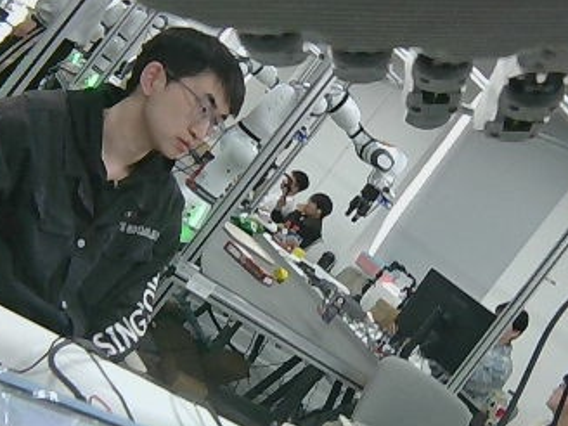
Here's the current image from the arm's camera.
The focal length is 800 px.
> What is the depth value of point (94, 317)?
Estimated at 65.8 inches.
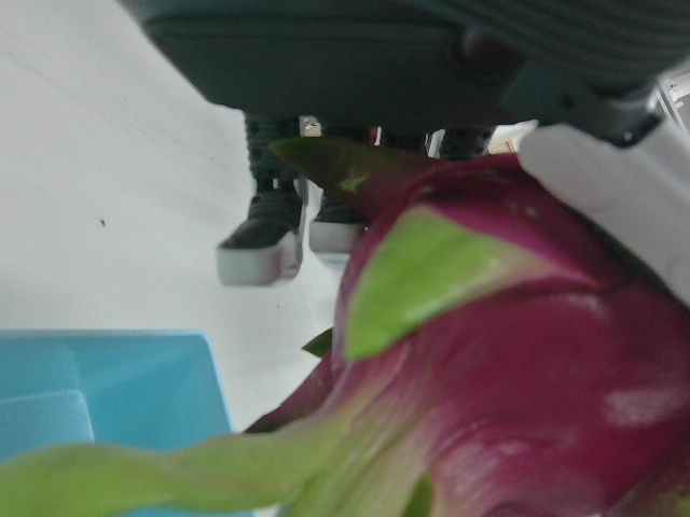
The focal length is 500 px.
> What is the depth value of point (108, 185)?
Estimated at 18.7 inches.
